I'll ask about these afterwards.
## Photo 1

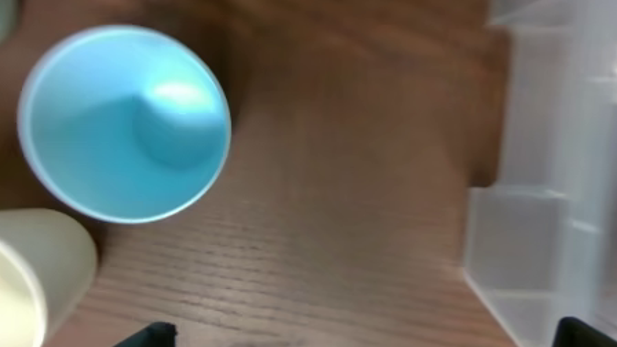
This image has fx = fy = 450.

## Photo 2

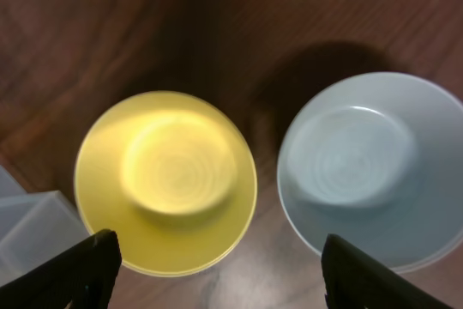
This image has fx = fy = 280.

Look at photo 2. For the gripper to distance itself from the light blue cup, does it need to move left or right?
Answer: left
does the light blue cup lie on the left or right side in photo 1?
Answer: left
